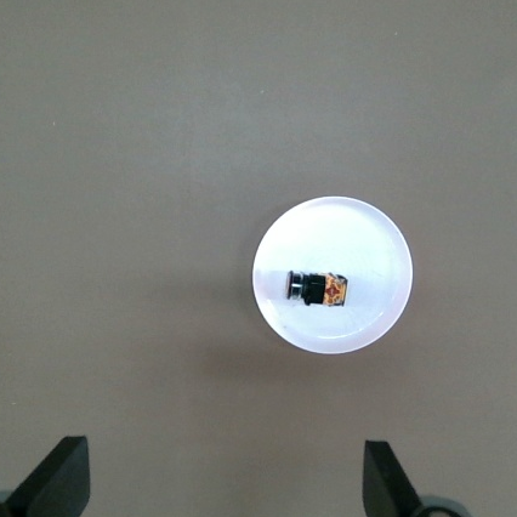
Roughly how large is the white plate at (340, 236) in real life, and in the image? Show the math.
Actual span ≈ 18.5 cm
Opposite edges: (276, 331), (389, 218)
Apparent span = sqrt((389 - 276)^2 + (331 - 218)^2) = 160 px
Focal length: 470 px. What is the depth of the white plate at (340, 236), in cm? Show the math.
Distance = focal length * actual span / apparent span = 470 * 18.5 / 160 = 54.3 cm
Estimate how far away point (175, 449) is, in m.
0.599
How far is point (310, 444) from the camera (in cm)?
59.7
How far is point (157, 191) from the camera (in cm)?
54.6
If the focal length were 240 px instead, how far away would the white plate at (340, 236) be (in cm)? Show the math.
Distance = focal length * actual span / apparent span = 240 * 18.5 / 160 = 27.8 cm
